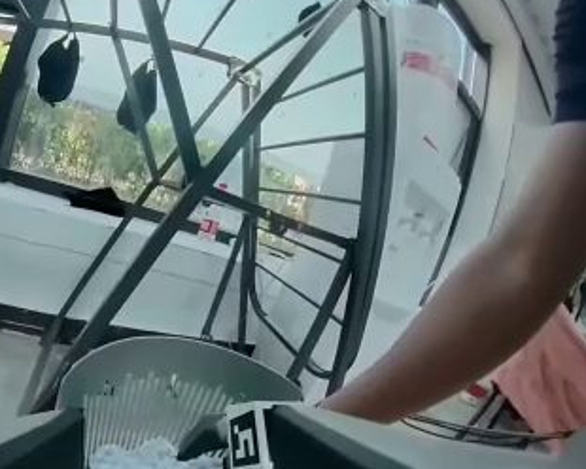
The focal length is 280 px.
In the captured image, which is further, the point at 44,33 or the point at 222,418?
the point at 44,33

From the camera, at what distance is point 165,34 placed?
0.829 ft

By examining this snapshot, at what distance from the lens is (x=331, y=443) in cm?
6.3

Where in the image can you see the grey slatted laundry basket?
(157, 364)

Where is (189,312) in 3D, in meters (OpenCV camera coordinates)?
(-0.302, 0.238, 0.803)

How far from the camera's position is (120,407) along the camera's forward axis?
32.0 centimetres

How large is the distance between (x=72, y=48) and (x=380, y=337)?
134.4 centimetres

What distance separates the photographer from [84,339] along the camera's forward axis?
0.254 meters

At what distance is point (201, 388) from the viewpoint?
40.8 centimetres

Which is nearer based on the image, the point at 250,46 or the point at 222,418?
the point at 222,418

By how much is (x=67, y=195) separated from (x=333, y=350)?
908 millimetres

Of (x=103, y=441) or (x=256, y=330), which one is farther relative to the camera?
(x=256, y=330)

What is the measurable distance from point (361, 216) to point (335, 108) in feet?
3.792

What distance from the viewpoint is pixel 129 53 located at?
0.848 metres

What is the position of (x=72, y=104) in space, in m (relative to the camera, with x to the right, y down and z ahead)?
(-0.719, -0.491, 0.767)

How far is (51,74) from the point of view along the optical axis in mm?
666

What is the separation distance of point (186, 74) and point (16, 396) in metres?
1.174

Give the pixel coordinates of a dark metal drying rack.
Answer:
[157, 74]

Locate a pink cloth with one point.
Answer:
(562, 375)

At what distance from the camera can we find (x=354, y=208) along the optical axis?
79.1cm
